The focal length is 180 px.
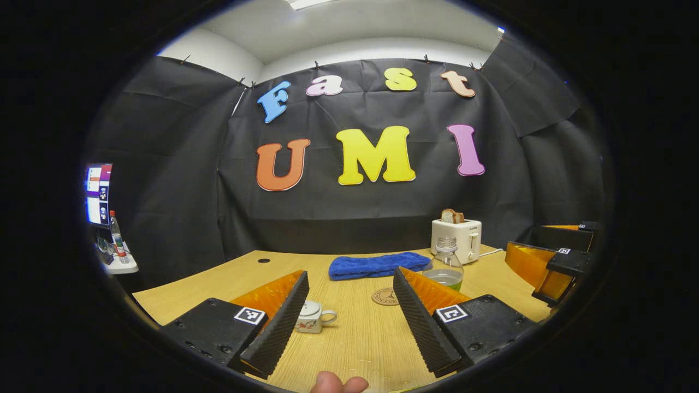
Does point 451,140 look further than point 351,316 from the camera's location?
Yes

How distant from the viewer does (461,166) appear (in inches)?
25.71

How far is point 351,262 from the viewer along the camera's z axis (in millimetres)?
557

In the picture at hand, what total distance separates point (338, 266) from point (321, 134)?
0.680 m

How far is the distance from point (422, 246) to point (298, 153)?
0.765 m

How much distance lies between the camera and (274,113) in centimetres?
85.7

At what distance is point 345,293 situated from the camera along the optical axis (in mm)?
389

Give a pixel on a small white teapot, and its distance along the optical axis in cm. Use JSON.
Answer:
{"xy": [312, 317], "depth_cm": 20.7}

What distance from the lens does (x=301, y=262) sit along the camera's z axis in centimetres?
64.7

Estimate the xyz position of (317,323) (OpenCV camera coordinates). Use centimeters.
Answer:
(-5.3, 22.7, 21.2)

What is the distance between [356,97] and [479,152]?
710 mm

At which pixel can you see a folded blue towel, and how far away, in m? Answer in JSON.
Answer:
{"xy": [377, 266], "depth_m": 0.500}

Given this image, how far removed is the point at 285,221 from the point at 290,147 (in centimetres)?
42.2

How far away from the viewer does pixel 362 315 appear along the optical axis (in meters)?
0.283

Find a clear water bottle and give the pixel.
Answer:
[445,266]

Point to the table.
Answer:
(355, 338)

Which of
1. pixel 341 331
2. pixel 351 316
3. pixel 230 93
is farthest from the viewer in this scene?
pixel 230 93

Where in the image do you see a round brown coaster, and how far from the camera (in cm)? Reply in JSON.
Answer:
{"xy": [386, 296], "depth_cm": 34.7}

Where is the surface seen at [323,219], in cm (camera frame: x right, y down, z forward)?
(-11.5, 9.0, 75.0)

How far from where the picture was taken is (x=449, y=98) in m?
0.681

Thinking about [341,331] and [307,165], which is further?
[307,165]

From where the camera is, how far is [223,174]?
2.636 feet

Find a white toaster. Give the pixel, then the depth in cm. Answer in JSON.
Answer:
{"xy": [460, 236], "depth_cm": 43.6}
